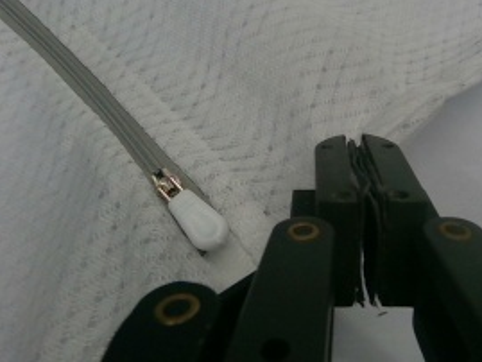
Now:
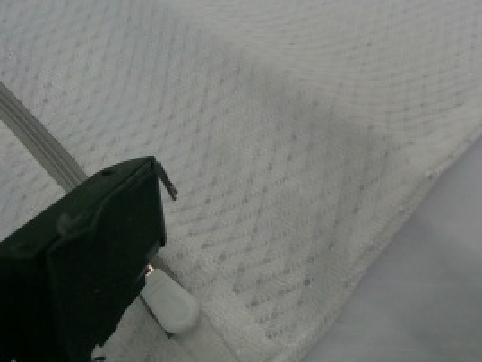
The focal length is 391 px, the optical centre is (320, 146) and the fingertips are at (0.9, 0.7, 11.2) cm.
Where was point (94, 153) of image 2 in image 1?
[124, 80]
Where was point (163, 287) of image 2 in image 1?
[193, 206]
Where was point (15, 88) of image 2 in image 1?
[41, 15]
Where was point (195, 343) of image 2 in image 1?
[225, 261]
